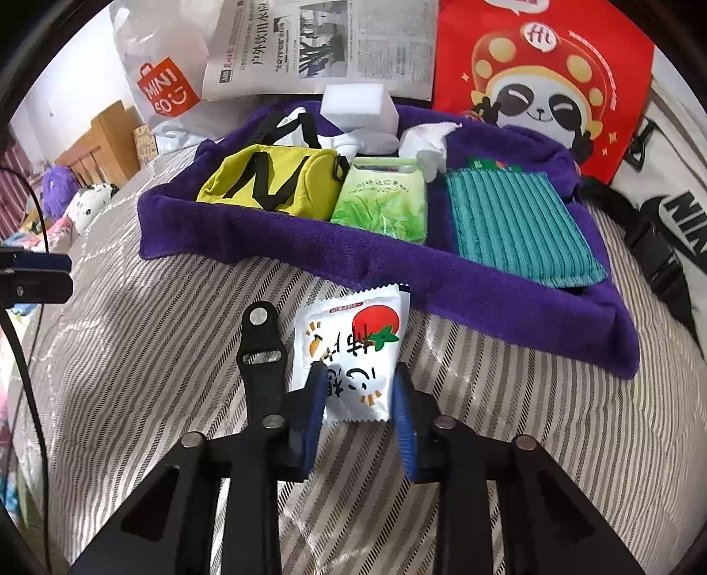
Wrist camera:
[request] Work out which of the black strap at x=258, y=354 and the white sponge at x=358, y=106 is closer to the camera. Answer in JSON.
[reply] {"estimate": "black strap"}
[request] The teal cloth at x=517, y=221 to the black strap at x=258, y=354, how far, in cm? Answer in JSON.
[reply] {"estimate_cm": 16.8}
[request] Is the yellow bag at x=265, y=181 located more distant from the camera compared to the white snack packet at x=349, y=340? Answer in JSON.
[reply] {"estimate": true}
[request] Depth reading at the green tissue pack at x=384, y=203, in cm? Answer in JSON.
[reply] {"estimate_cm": 14.7}
[request] distance from camera to the purple towel at x=397, y=274, in cm? Answer in JSON.
[reply] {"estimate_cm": 13.0}
